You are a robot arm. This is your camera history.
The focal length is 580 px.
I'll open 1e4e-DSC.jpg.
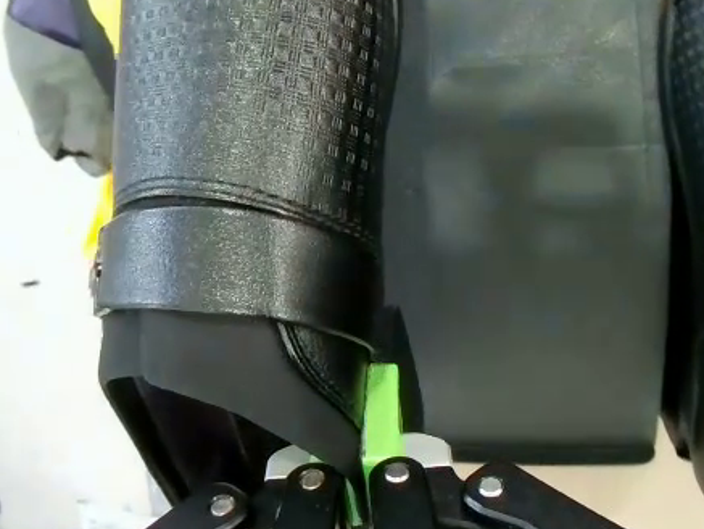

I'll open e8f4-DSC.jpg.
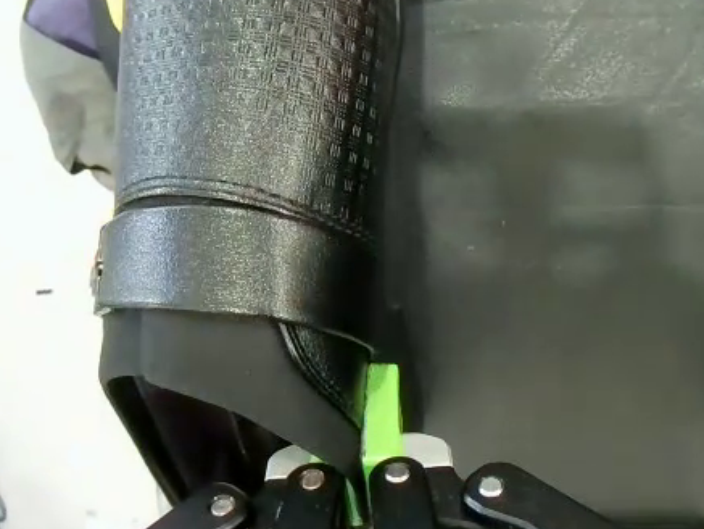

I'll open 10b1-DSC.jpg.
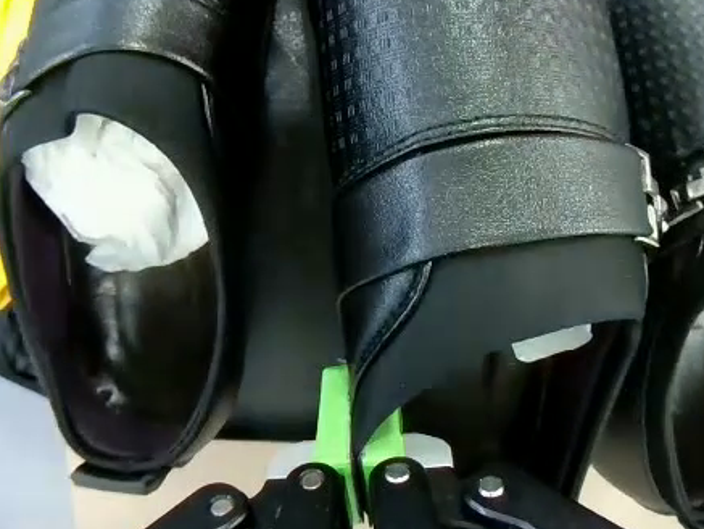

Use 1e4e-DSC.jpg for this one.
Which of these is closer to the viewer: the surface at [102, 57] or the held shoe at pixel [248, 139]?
That would be the held shoe at pixel [248, 139].
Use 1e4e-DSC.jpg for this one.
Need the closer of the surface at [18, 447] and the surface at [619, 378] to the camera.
The surface at [619, 378] is closest.
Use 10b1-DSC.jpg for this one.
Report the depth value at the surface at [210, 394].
It's roughly 15.5 cm from the lens.
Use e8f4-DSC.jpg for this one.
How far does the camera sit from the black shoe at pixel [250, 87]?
Its depth is about 10.9 cm.
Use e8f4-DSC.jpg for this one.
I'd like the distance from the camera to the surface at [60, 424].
Maybe 170.4 cm.
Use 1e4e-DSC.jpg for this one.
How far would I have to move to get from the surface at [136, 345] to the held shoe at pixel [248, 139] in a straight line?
Roughly 4.4 cm.
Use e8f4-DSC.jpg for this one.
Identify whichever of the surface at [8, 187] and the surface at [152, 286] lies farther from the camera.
The farther one is the surface at [8, 187].
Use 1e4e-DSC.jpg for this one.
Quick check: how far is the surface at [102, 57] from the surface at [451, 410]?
I get 59.3 cm.
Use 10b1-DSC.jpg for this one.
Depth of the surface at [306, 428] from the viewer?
The surface at [306, 428] sits about 25.4 cm away.
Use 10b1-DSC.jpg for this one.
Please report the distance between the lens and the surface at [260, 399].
25.1 cm from the camera.
